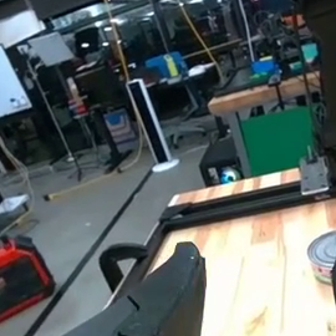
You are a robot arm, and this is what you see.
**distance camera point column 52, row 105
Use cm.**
500.9cm

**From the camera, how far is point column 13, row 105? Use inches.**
180.5in

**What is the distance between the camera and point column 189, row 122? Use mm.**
4982mm

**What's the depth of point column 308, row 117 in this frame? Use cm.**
180.8cm

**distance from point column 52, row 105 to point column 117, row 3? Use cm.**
138.4cm

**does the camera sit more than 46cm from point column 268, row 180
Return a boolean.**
true

